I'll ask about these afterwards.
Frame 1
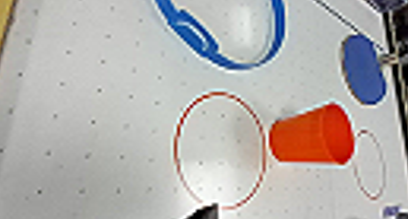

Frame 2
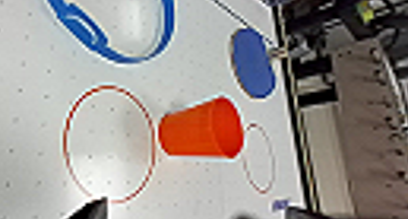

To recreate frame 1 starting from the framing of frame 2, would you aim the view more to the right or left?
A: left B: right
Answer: A
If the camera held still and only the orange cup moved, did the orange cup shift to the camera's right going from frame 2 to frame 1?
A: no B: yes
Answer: B
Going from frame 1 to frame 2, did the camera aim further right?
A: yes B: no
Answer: A
